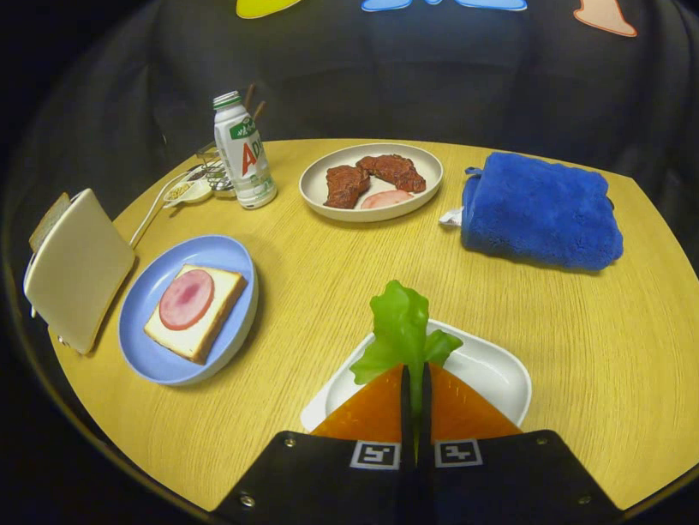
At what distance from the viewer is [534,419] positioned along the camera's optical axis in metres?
0.139

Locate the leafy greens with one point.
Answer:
(398, 334)

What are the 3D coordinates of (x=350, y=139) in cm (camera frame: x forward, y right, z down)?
(58.1, -1.0, -31.6)

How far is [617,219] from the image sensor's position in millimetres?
266

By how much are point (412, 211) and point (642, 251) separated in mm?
332

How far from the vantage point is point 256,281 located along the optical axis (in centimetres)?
27.0

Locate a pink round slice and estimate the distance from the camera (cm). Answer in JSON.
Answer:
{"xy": [185, 298], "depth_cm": 26.6}

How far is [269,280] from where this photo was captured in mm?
302

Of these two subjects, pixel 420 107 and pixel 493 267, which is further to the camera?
pixel 420 107

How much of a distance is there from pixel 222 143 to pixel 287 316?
0.279 meters

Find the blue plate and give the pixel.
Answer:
(154, 348)

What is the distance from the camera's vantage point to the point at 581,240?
206mm

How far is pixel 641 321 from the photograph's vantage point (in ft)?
0.523

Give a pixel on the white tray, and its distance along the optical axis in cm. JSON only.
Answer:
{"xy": [496, 367], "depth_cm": 17.5}

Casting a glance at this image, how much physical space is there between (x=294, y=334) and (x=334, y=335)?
0.038m

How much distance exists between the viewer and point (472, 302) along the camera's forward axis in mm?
234

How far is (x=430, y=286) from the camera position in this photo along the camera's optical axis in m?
0.258

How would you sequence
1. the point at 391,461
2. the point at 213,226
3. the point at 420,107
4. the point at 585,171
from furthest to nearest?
the point at 420,107, the point at 213,226, the point at 585,171, the point at 391,461

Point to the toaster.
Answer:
(75, 268)

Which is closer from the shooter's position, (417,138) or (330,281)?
(330,281)

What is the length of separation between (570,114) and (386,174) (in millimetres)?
460

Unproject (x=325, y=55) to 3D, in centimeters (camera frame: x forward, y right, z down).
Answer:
(48.2, -9.8, -54.5)
